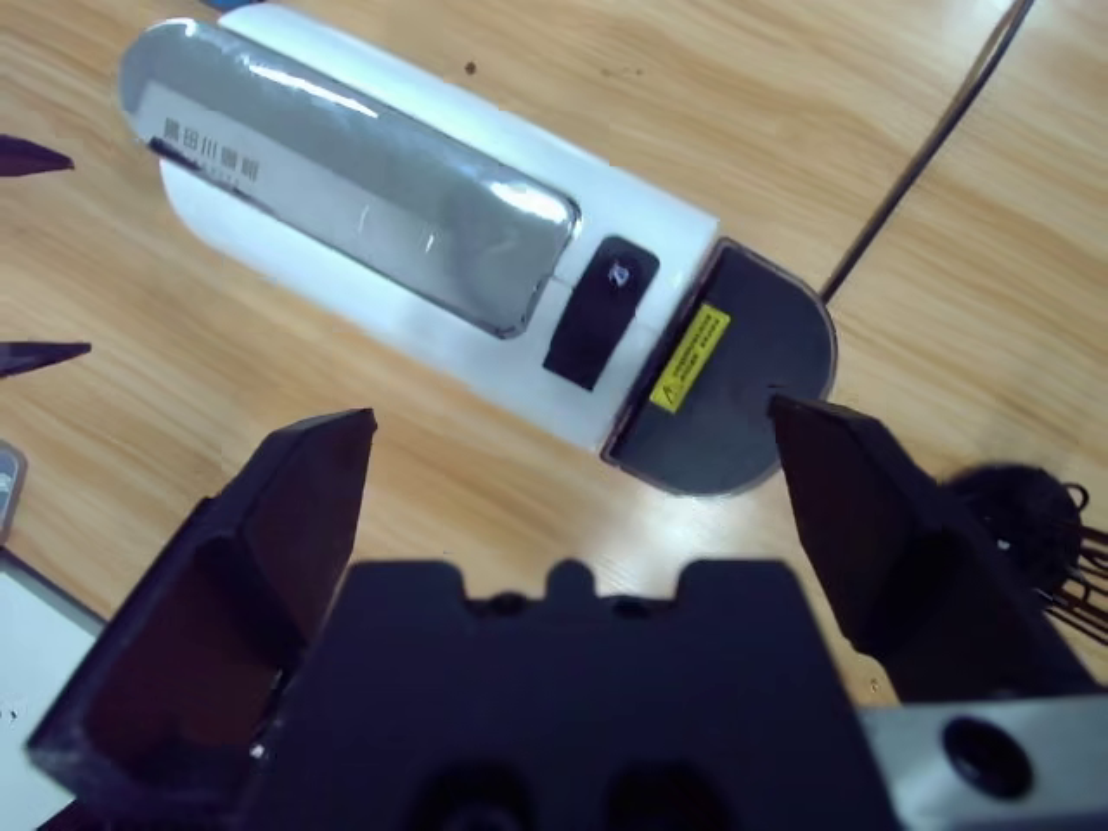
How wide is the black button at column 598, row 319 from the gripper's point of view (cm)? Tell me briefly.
Around 2.0 centimeters, I'd say.
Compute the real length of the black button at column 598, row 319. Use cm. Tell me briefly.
around 4.7 centimeters
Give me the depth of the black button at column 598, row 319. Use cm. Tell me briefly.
Estimated at 16.3 centimeters.
